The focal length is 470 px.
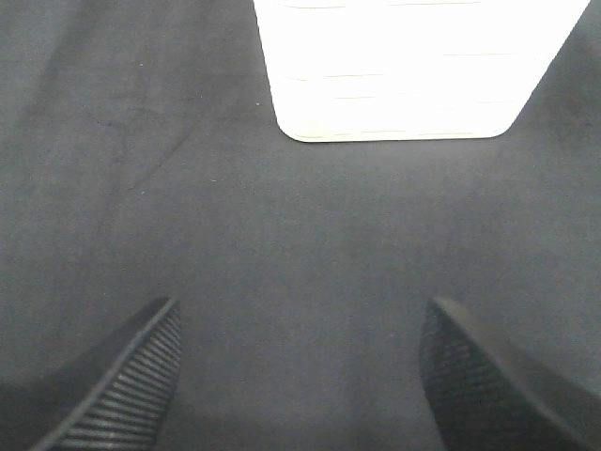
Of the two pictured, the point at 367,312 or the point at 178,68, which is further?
the point at 178,68

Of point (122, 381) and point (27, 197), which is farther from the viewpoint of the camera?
point (27, 197)

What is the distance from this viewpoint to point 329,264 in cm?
36.0

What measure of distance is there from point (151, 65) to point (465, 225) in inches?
13.61

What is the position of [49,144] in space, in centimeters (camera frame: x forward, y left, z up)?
(43.1, 22.8, 5.9)

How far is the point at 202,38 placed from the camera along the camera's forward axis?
509mm

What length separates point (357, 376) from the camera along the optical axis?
315 mm

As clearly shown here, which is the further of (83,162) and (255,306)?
(83,162)

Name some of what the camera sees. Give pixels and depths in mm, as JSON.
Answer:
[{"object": "white basket", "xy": [414, 74], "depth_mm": 351}]

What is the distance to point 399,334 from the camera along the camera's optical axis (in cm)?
33.0

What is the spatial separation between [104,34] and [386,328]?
428 mm

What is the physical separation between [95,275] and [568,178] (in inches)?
15.40

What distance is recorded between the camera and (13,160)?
1.382 feet

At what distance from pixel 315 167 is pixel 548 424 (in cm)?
35.2

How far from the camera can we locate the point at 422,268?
357mm

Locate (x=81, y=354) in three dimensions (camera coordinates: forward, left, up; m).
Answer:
(0.327, 0.151, -0.100)

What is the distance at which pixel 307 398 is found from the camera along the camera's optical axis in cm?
30.8

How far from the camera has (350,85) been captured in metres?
0.361
